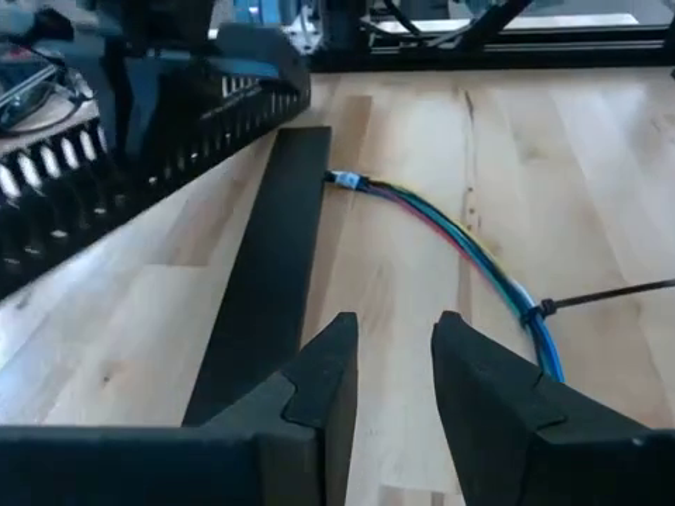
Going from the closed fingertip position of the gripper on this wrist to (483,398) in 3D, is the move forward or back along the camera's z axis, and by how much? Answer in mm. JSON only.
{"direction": "back", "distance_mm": 37}

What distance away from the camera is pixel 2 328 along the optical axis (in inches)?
11.57

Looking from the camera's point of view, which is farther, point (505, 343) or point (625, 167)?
point (625, 167)

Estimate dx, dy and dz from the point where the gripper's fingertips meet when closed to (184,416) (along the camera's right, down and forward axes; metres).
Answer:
(-0.090, 0.063, 0.122)

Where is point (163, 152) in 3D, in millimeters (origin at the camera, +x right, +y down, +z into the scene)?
(-107, -62, 285)

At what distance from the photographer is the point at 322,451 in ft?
0.197

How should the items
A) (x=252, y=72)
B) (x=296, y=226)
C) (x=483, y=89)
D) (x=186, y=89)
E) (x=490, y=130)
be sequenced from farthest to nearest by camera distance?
(x=483, y=89), (x=490, y=130), (x=296, y=226), (x=186, y=89), (x=252, y=72)

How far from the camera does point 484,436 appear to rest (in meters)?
0.072

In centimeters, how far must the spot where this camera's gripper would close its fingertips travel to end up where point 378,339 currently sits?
15.0

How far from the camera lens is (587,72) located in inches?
18.91

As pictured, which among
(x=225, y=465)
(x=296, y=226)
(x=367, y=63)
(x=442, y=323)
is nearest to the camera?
(x=225, y=465)

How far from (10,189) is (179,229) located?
12.9 centimetres

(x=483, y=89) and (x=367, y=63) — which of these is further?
(x=367, y=63)

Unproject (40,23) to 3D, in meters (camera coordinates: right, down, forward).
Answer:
(-0.166, -0.129, 0.258)

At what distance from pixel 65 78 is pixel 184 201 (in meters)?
0.324

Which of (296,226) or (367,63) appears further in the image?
(367,63)

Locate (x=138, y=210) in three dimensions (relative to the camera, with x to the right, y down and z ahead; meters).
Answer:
(-0.121, -0.026, 0.279)

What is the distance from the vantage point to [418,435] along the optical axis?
213 mm

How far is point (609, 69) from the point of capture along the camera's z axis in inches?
18.94

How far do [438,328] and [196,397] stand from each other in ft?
0.590

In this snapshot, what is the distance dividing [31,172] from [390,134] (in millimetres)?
285

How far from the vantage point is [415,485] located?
0.197 m

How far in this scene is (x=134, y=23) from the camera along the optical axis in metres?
0.247

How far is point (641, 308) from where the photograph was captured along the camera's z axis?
251 mm

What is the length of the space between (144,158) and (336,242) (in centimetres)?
13.2

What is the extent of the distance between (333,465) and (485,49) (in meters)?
0.525

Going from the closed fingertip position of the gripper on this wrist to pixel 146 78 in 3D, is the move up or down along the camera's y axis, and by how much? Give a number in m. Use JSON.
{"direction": "up", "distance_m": 0.117}
